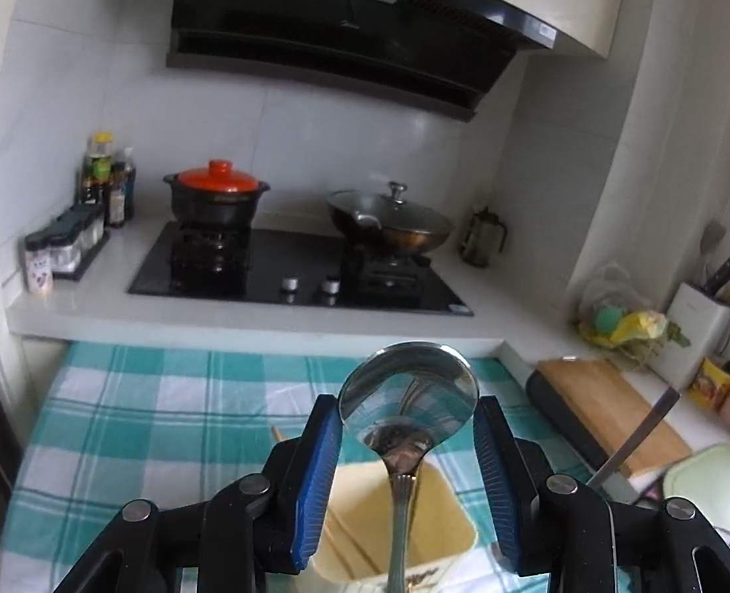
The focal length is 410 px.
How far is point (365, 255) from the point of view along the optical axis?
975 mm

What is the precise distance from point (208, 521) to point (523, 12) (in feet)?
3.385

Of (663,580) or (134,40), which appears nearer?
(663,580)

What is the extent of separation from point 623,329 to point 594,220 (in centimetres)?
28.3

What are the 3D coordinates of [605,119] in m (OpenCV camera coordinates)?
(0.601, -0.458, 0.839)

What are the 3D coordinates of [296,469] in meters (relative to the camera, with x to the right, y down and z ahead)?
(-0.016, 0.038, 0.084)

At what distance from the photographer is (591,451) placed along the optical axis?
576 mm

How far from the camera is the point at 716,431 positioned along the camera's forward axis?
647 mm

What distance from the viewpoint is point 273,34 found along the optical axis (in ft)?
2.736

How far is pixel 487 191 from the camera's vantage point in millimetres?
1328

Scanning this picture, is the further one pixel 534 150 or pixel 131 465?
pixel 534 150

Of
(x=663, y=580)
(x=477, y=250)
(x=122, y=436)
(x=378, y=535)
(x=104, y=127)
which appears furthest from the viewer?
(x=477, y=250)

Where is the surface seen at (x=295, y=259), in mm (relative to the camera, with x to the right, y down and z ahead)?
(-173, -92, 1004)

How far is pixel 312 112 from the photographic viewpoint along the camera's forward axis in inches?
42.76

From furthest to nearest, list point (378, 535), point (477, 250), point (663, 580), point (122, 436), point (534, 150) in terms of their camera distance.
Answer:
point (477, 250) > point (534, 150) > point (122, 436) > point (378, 535) > point (663, 580)

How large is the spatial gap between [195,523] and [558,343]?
95.9cm

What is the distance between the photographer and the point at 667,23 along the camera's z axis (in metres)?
0.658

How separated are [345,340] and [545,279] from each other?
61.9cm

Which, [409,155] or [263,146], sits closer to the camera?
[263,146]

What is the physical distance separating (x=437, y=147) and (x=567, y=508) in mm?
1281

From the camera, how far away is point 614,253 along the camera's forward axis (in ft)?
3.123

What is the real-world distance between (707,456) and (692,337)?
338 millimetres

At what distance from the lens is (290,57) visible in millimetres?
912
